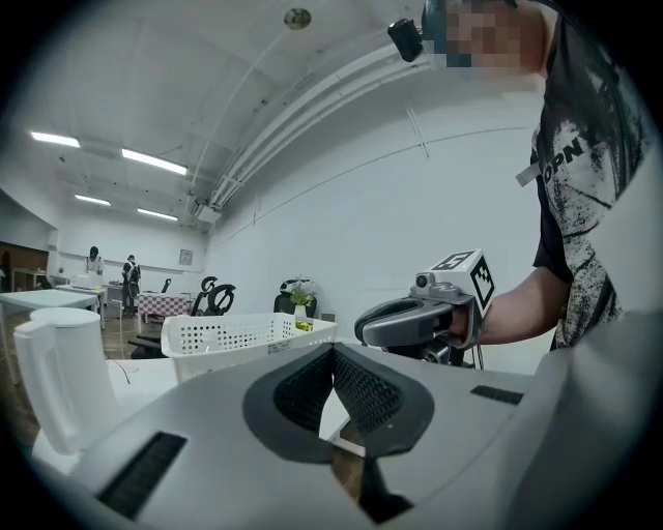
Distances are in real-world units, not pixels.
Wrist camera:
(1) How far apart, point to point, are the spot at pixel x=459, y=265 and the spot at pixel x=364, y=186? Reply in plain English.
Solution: They're about 1.27 metres apart.
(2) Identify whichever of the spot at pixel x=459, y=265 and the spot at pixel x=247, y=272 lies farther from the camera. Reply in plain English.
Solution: The spot at pixel x=247, y=272 is the farther one.
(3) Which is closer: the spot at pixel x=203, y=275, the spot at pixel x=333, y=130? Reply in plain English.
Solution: Going with the spot at pixel x=333, y=130.
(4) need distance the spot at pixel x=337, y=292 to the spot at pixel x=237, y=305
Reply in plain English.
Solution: They're about 2.21 metres apart.
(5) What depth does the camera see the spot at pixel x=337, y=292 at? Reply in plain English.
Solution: It's roughly 1.30 metres from the lens.
